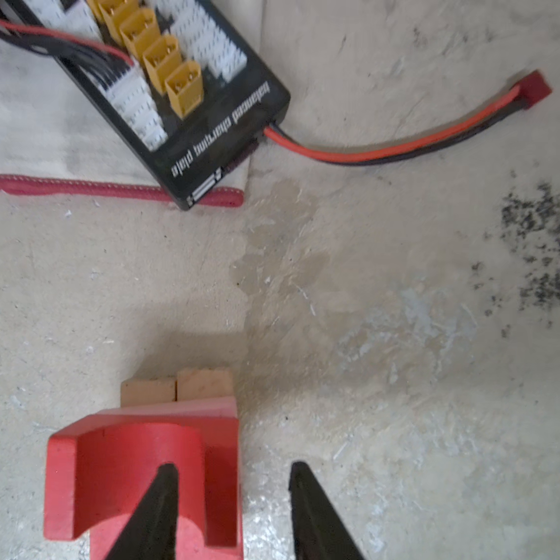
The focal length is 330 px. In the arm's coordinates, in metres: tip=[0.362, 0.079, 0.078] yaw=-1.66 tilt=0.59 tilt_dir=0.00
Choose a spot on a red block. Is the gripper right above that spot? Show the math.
Red block: at (199, 559)
Going straight down, the gripper lands at: (228, 475)
Gap right in the picture ~ -0.014 m
Gap up in the picture ~ -0.039 m
Picture right, in the arm's axes = (cos(yaw), sin(yaw)) = (cos(-1.66), sin(-1.66)) = (-0.089, -0.996)
Picture up, in the arm's axes = (-sin(yaw), cos(yaw)) = (0.996, -0.089)
Move = gap right * picture right + gap up * picture up = -0.014 * (-0.089, -0.996) + (-0.039) * (0.996, -0.089) = (-0.038, 0.017) m
Goal = tip + move = (0.362, 0.079) + (-0.038, 0.017) = (0.324, 0.096) m
Length of the move = sqrt((-0.038)**2 + 0.017**2) = 0.042 m
Lined up (within 0.02 m)? 0.042 >= 0.02, so no
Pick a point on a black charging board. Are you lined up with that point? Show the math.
Black charging board: at (199, 102)
Going straight down, the gripper lands at: (228, 475)
Gap right in the picture ~ -0.014 m
Gap up in the picture ~ 0.136 m
Picture right, in the arm's axes = (cos(yaw), sin(yaw)) = (cos(-1.66), sin(-1.66)) = (-0.089, -0.996)
Picture up, in the arm's axes = (-sin(yaw), cos(yaw)) = (0.996, -0.089)
Move = gap right * picture right + gap up * picture up = -0.014 * (-0.089, -0.996) + 0.136 * (0.996, -0.089) = (0.137, 0.002) m
Goal = tip + move = (0.362, 0.079) + (0.137, 0.002) = (0.499, 0.081) m
Length of the move = sqrt(0.137**2 + 0.002**2) = 0.137 m
Lined up (within 0.02 m)? 0.137 >= 0.02, so no
